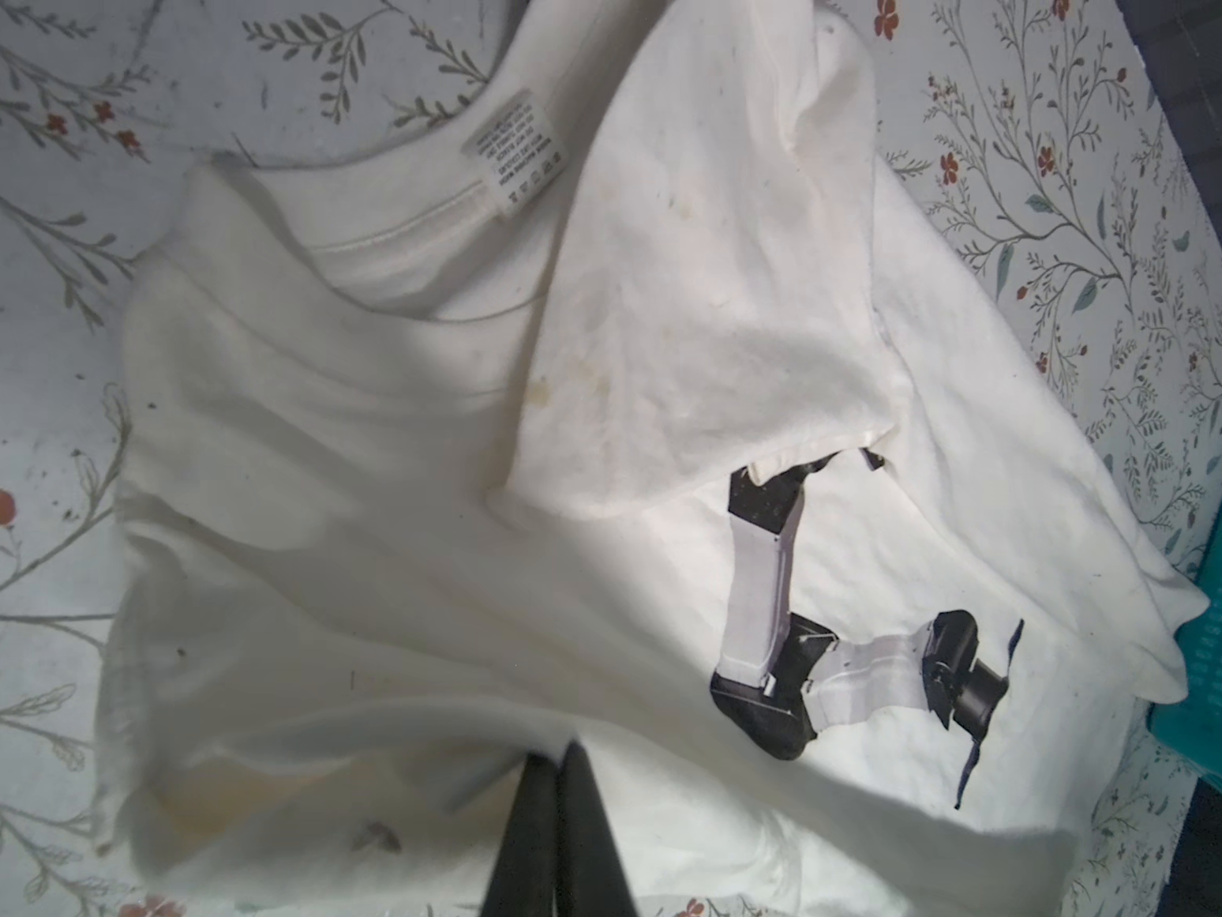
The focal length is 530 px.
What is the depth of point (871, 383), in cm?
22.6
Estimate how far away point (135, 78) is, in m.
0.13
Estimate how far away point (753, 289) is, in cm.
19.6
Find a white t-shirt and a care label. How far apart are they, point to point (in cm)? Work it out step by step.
White t-shirt: at (455, 396), depth ≈ 16.5 cm
Care label: at (519, 149), depth ≈ 16.9 cm
Offset across the image ≈ 7.7 cm
Depth offset = 16.9 − 16.5 = 0.4 cm
Total distance = √(offset across the image² + depth offset²) = √(7.7² + 0.4²) = 7.7 cm
